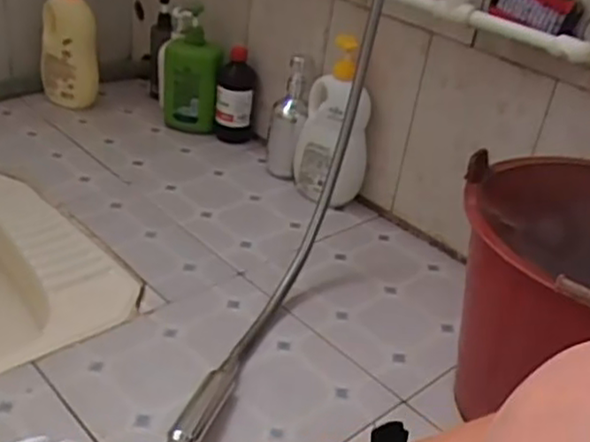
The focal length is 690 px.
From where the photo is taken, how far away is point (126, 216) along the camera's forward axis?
40.97 inches

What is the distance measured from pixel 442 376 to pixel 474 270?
0.156m

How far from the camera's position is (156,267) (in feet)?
3.123

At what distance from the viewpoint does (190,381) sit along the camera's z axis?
786mm

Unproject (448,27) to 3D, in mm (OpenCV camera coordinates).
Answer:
(199, -250, 892)

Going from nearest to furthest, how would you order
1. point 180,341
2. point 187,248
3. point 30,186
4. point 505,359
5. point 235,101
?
point 505,359 → point 180,341 → point 187,248 → point 30,186 → point 235,101

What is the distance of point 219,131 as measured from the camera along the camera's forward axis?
128.6 centimetres

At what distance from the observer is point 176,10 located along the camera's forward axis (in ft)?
4.243

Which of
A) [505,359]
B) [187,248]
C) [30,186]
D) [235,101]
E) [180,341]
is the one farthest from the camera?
[235,101]

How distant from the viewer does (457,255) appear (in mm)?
1051

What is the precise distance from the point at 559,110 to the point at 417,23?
223 millimetres

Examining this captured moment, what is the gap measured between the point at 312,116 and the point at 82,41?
1.567 ft

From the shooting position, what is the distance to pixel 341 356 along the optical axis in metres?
0.835

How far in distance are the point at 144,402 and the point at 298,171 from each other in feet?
1.669

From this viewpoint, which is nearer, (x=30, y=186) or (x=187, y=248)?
(x=187, y=248)

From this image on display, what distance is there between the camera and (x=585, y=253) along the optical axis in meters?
0.901

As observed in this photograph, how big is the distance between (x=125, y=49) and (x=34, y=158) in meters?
0.506

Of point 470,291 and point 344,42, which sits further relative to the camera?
point 344,42

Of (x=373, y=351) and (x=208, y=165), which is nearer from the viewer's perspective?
(x=373, y=351)

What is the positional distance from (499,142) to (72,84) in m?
0.781

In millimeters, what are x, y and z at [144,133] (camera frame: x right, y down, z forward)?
(-279, -162, 1285)

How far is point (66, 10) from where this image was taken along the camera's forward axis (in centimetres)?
123.3

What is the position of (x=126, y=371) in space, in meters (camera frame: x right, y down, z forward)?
(-0.191, 0.170, 0.781)
